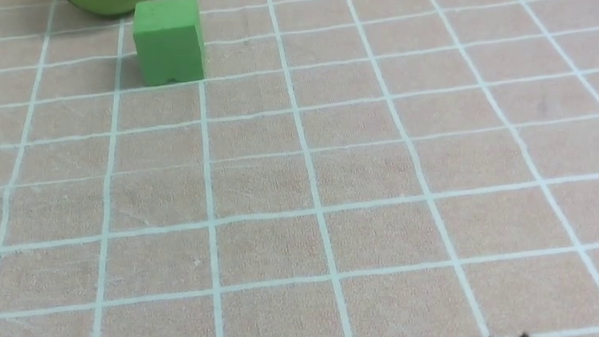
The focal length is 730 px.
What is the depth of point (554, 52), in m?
0.399
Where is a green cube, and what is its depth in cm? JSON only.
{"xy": [168, 39], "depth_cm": 39.9}
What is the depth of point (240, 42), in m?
0.443
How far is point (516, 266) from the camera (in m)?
0.295
